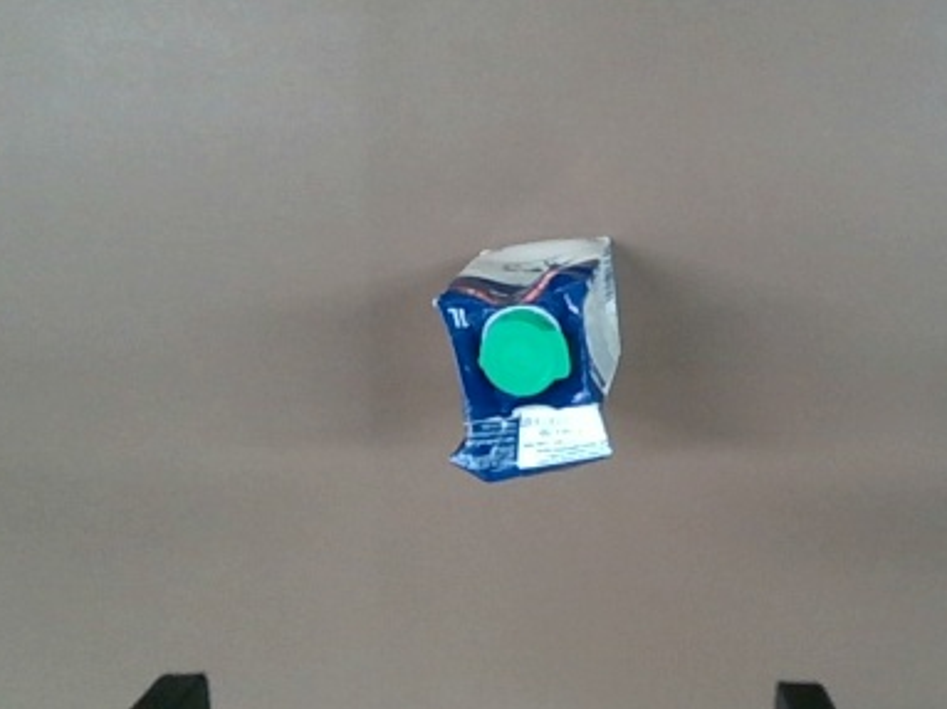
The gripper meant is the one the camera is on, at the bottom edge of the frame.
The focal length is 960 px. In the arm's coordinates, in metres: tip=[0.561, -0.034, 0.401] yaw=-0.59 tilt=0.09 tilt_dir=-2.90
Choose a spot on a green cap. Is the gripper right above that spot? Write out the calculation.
Green cap: at (522, 354)
Spot straight below the gripper: (562, 417)
Gap right in the picture: about -0.014 m
Gap up in the picture: about 0.025 m
Picture right, in the arm's axes = (cos(yaw), sin(yaw)) = (cos(-0.59), sin(-0.59)) = (0.831, -0.556)
Picture up, in the arm's axes = (-sin(yaw), cos(yaw)) = (0.556, 0.831)
Move = gap right * picture right + gap up * picture up = -0.014 * (0.831, -0.556) + 0.025 * (0.556, 0.831) = (0.002, 0.029) m
Goal = tip + move = (0.561, -0.034) + (0.002, 0.029) = (0.563, -0.005) m
Length of the move = sqrt(0.002^2 + 0.029^2) = 0.029 m
Lined up (within 0.02 m)? 0.029 >= 0.02, so no
